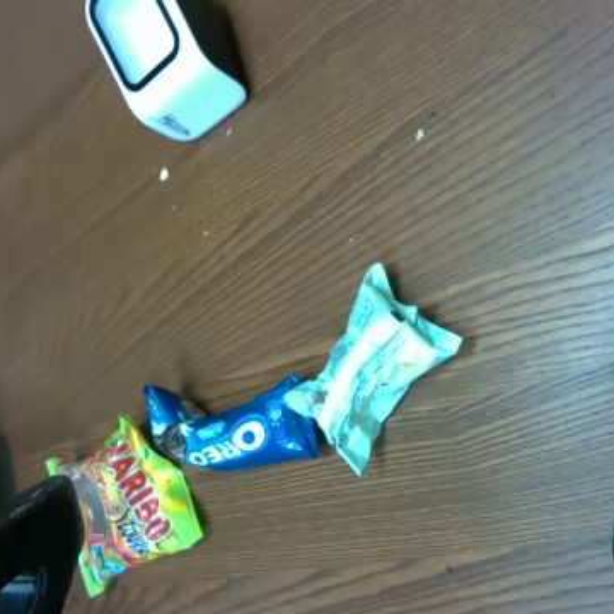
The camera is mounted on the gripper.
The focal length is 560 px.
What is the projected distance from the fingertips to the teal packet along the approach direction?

About 0.23 metres.

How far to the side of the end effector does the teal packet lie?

Right 0.03 metres.

